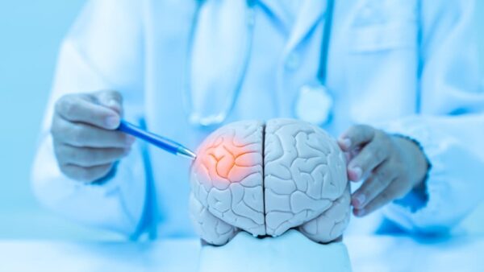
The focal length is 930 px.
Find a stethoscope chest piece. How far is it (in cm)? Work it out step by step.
Pixel: (314, 104)
Edges: (312, 83), (315, 124)
Size in pixels = √((315 - 312)² + (124 - 83)²) = 41 px
Actual size ≈ 4.6 cm
Depth = focal length × actual size / size in pixels = 930 × 4.6 / 41 = 104.3 cm
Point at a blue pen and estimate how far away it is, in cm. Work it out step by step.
Pixel: (156, 140)
Edges: (119, 124), (196, 156)
Size in pixels = √((196 - 119)² + (156 - 124)²) = 83 px
Actual size ≈ 7.6 cm
Depth = focal length × actual size / size in pixels = 930 × 7.6 / 83 = 85.2 cm
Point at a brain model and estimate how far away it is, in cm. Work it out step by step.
Pixel: (269, 182)
Edges: (191, 182), (346, 182)
Size in pixels = 346 - 191 = 155 px
Actual size ≈ 12.9 cm
Depth = focal length × actual size / size in pixels = 930 × 12.9 / 155 = 77.4 cm
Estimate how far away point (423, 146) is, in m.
0.956
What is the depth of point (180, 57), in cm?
109.7
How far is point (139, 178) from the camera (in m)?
1.108
